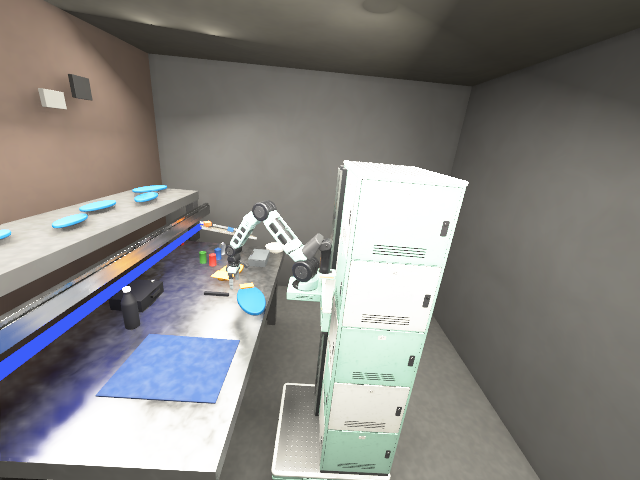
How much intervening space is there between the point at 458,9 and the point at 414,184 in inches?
41.28

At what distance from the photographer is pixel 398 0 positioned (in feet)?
4.205

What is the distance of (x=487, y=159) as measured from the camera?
2.427 meters

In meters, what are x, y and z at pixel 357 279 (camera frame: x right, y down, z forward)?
(0.143, 0.151, 1.050)

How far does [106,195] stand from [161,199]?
21.24 inches

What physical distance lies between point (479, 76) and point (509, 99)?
378 mm

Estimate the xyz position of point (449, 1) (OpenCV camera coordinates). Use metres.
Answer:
(0.589, -1.086, 1.250)

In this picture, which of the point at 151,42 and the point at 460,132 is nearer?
the point at 151,42

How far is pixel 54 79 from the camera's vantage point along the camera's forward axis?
5.778 feet

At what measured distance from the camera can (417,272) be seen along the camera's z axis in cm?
104.1

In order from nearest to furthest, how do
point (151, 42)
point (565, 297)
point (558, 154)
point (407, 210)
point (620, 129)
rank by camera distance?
point (407, 210) → point (620, 129) → point (565, 297) → point (558, 154) → point (151, 42)

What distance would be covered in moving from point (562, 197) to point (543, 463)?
160.4 centimetres

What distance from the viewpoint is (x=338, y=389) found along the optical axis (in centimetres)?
124.0

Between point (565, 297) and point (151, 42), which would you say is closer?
point (565, 297)

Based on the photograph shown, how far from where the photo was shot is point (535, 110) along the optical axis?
1929 millimetres

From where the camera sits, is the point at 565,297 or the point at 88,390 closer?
the point at 88,390

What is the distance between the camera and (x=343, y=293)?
1.076 metres

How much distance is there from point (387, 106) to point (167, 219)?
2772 millimetres

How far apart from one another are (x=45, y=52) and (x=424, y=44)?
2375 mm

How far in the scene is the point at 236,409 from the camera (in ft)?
3.589

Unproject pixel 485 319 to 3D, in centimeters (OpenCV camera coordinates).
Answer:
(137.5, 66.0, 228.0)

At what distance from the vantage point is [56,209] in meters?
1.847

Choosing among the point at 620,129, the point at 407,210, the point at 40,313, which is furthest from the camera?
the point at 620,129
